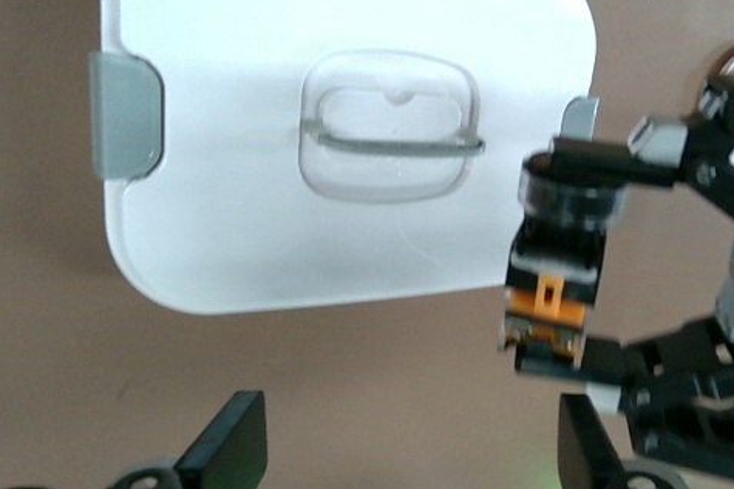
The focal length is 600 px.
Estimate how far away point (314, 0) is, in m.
0.345
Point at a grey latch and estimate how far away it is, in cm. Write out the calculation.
Pixel: (125, 84)
Edges: (126, 56), (126, 178)
Size in the image = 178 − 56 = 122 px
True size ≈ 6.4 cm
Distance from the camera = focal length × true size ÷ size in the image = 600 × 6.4 ÷ 122 = 31.5 cm
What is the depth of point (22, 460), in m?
0.479
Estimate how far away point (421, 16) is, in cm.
38.2
